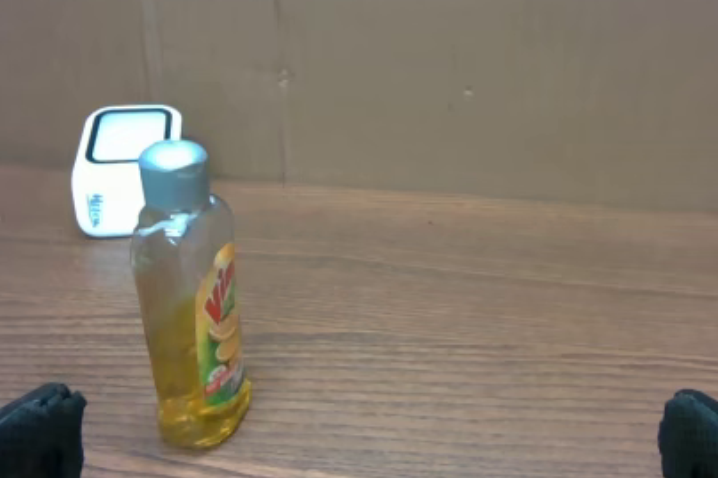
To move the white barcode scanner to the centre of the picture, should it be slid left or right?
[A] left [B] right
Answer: B
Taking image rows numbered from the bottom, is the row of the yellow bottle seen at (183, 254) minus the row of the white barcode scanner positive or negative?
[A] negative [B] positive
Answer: A
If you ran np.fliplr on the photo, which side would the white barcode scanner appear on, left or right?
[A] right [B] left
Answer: A
